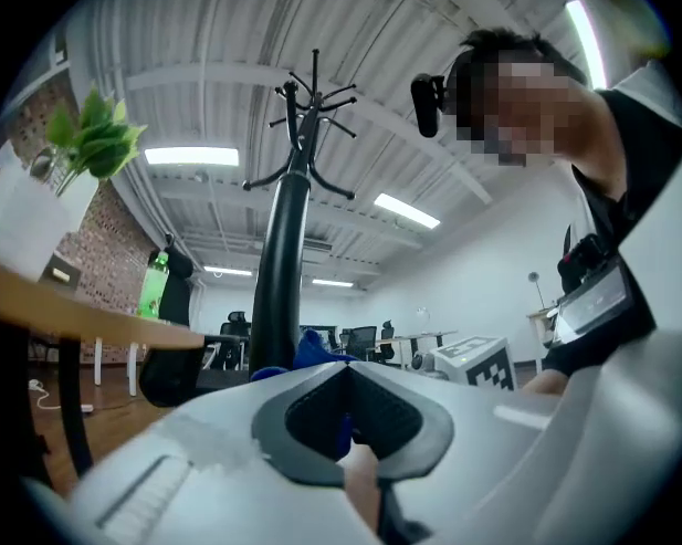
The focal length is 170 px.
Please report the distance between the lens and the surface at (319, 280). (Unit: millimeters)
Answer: The depth is 4697 millimeters.
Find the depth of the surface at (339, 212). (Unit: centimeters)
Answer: It's roughly 288.3 centimeters from the lens.
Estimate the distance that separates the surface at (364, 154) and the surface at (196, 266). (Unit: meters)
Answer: roughly 4.852 meters
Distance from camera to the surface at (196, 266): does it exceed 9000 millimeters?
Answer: no
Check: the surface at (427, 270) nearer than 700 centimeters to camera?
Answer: yes
